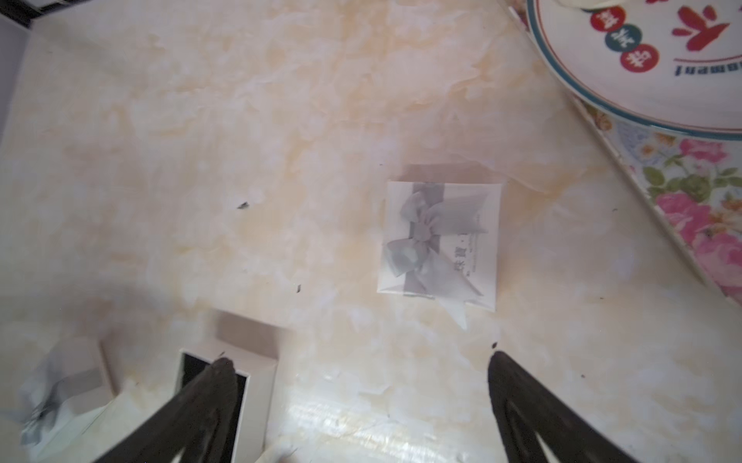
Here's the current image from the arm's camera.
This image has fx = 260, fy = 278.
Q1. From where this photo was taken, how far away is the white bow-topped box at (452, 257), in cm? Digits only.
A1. 16.8

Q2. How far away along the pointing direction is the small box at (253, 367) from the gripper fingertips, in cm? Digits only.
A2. 7.3

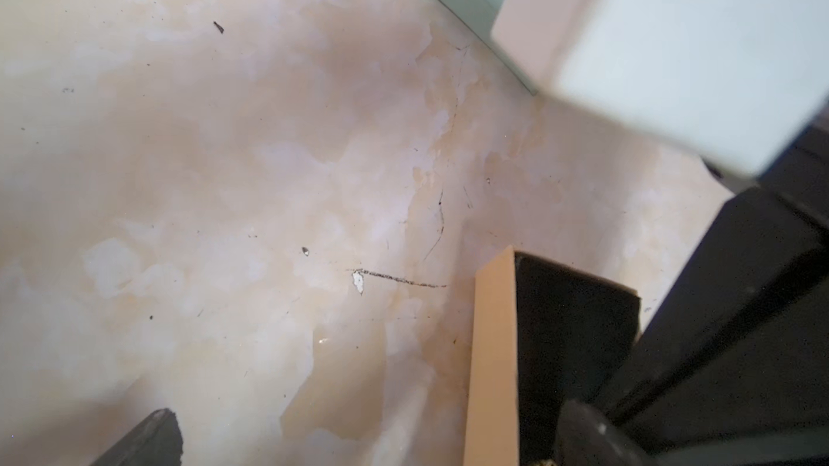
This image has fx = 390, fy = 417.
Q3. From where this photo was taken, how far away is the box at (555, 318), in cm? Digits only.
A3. 12.3

